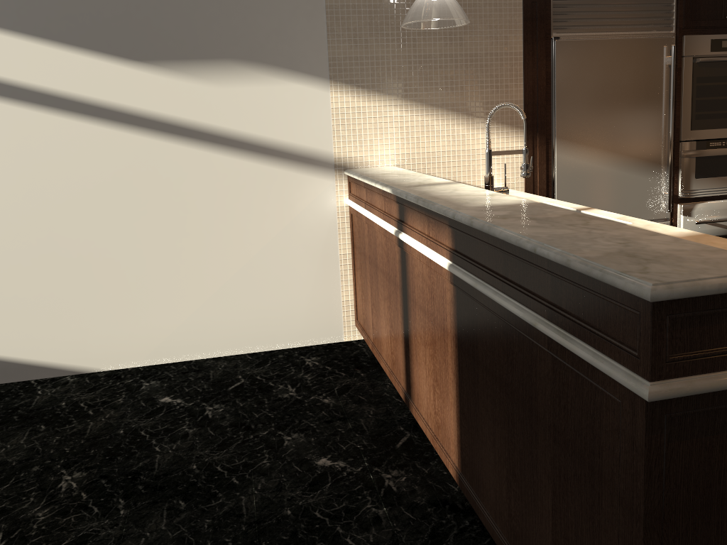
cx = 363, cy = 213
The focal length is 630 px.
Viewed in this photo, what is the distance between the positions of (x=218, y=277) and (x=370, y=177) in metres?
1.20

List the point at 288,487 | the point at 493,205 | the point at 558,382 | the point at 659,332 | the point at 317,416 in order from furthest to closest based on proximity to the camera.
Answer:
the point at 317,416
the point at 288,487
the point at 493,205
the point at 558,382
the point at 659,332

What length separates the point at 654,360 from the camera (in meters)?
1.12

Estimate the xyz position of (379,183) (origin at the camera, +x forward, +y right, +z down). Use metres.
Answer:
(2.99, 0.08, -0.14)

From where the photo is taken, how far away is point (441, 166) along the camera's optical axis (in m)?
3.96

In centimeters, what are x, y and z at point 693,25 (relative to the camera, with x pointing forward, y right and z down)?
(420, 221, -126)

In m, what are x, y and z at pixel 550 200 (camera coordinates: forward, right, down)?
(3.39, 1.01, -0.07)

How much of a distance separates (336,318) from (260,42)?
1.73m

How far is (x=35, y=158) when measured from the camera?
3453mm

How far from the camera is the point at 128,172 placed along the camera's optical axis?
357 centimetres

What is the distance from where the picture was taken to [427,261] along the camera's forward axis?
2.37 metres

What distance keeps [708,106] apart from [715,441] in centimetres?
372

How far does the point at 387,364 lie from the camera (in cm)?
320

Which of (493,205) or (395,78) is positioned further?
(395,78)

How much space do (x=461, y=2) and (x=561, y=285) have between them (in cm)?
283

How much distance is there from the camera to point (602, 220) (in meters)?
1.71

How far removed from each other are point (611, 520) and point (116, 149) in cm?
311

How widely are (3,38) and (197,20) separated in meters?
1.01

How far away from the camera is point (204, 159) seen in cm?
365

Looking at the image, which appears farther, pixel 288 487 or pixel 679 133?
pixel 679 133

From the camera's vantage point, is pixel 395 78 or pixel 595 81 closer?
pixel 395 78

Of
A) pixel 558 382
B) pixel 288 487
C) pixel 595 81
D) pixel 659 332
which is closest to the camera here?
pixel 659 332

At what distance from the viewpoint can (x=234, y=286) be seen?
3.79 m
